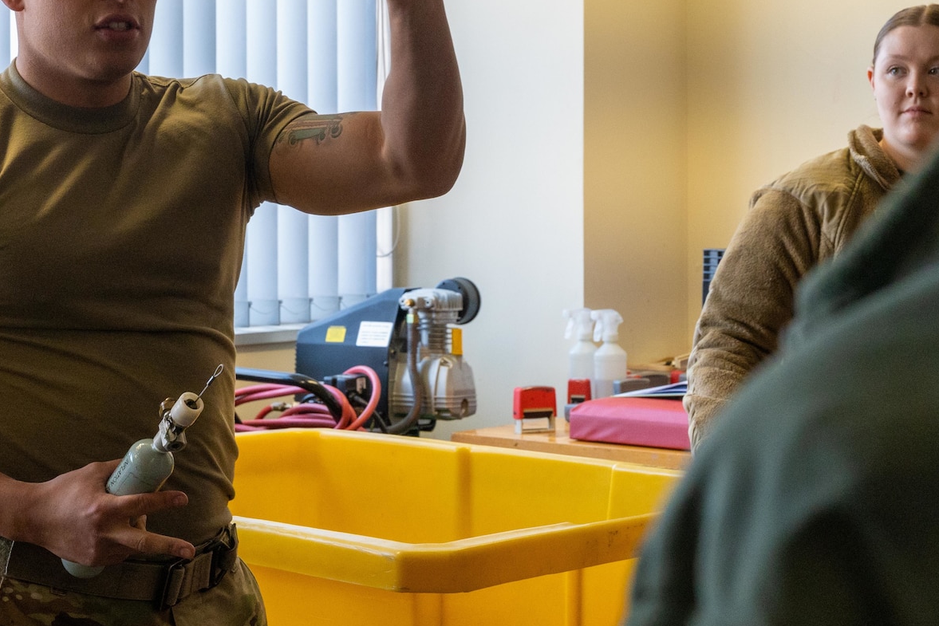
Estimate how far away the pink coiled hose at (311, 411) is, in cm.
333.0
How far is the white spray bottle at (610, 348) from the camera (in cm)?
387.3
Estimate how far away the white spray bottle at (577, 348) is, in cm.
399.4
